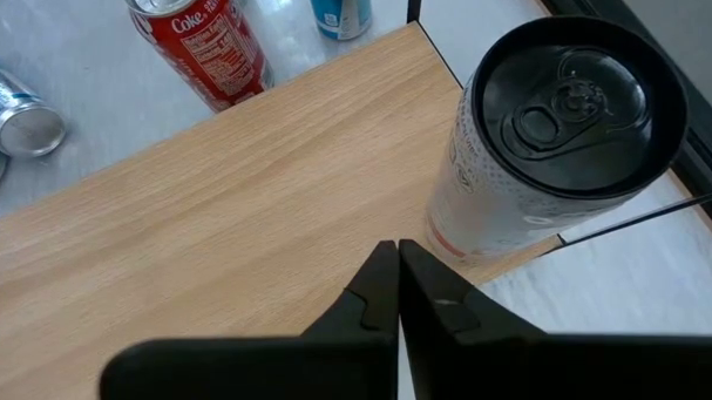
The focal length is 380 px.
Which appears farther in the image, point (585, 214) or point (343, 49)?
point (343, 49)

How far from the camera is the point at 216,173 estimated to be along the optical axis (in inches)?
10.87

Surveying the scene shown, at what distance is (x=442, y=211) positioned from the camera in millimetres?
181

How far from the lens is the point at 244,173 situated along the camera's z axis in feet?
0.90

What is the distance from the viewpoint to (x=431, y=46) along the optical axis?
0.942 feet

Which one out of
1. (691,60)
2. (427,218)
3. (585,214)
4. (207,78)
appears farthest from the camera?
(691,60)

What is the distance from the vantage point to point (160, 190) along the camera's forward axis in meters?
0.28

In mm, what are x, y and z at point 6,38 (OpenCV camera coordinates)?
(-354, -164, 387)

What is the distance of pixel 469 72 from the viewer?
1.085 feet

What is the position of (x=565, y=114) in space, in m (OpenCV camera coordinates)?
(0.059, -0.024, 0.106)

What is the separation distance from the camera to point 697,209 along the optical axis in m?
0.28

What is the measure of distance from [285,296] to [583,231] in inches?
8.79

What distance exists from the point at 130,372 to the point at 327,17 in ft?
1.10

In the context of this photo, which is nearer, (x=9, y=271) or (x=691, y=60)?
(x=9, y=271)

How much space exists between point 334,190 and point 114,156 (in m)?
0.21

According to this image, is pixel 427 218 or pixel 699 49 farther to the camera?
pixel 699 49

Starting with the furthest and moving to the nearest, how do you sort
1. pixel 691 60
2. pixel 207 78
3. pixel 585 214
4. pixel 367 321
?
pixel 691 60
pixel 207 78
pixel 585 214
pixel 367 321

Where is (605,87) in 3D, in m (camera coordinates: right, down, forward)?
(0.071, -0.032, 0.107)

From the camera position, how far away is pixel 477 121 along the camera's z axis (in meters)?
0.11

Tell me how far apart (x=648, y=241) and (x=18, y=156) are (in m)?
0.51

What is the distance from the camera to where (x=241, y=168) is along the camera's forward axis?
27.5 centimetres

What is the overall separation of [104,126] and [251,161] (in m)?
0.17

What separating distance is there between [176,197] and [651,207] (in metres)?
0.35
